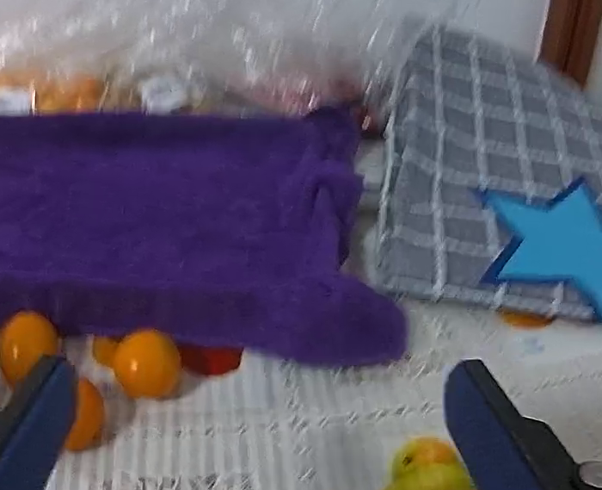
measured depth of the spot at pixel (3, 318) ... 26.4 centimeters
measured depth of the spot at pixel (233, 302) ... 26.9 centimeters
measured depth of the spot at pixel (525, 182) ... 40.0 centimeters
